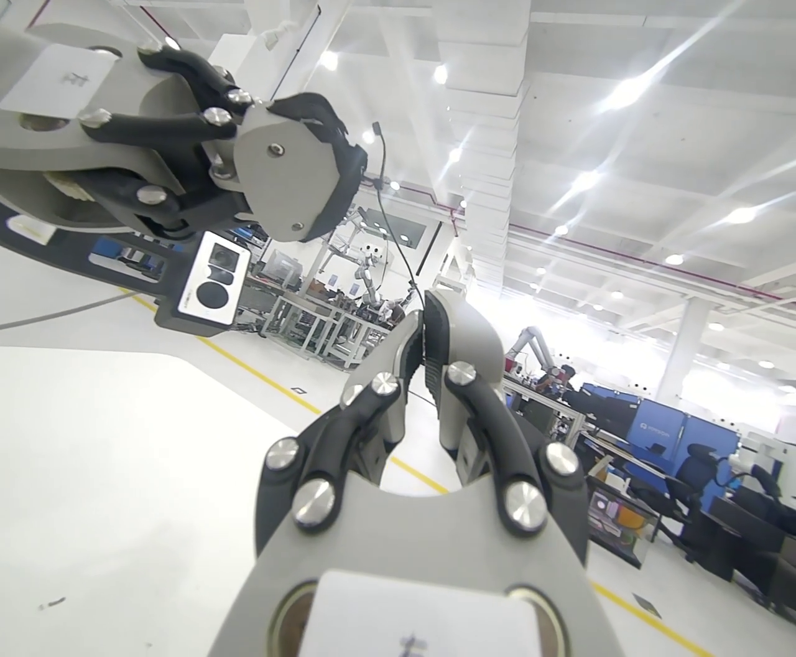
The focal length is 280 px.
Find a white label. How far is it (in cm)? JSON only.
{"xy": [360, 615], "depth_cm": 4.2}
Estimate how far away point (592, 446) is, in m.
2.789
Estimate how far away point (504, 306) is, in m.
6.954
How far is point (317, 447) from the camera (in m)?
0.066
